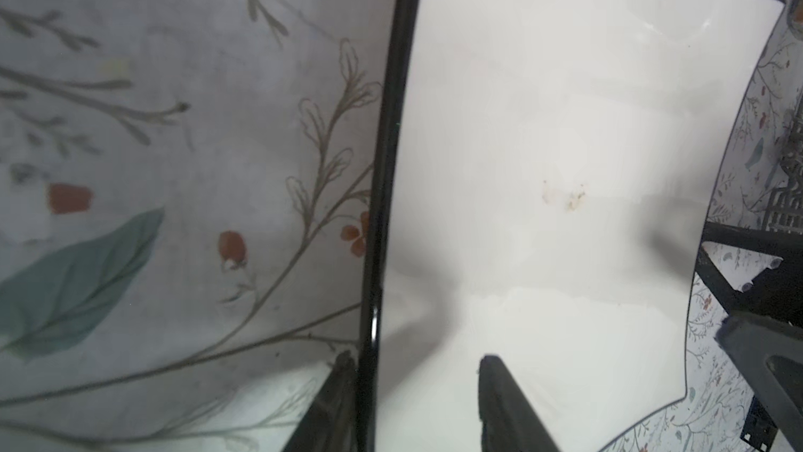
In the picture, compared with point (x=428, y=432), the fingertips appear higher.
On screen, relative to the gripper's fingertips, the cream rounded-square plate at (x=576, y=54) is higher.
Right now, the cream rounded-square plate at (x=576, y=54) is 9.9 centimeters from the gripper tips.
